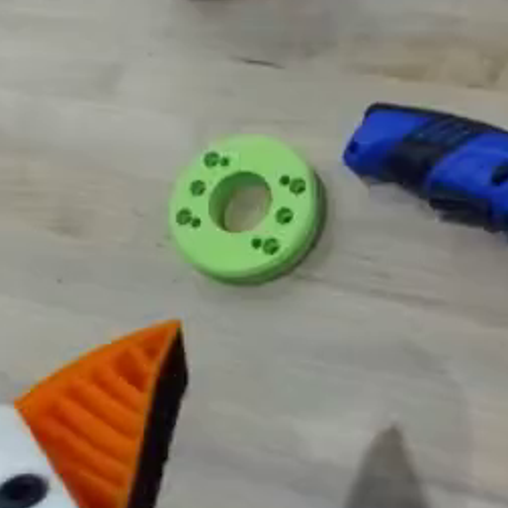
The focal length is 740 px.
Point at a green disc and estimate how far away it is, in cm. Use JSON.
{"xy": [245, 256], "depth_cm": 41.2}
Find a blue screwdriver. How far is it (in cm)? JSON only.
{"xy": [506, 183], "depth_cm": 37.2}
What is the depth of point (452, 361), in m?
0.392
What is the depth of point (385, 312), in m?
0.407
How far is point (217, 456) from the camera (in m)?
0.403
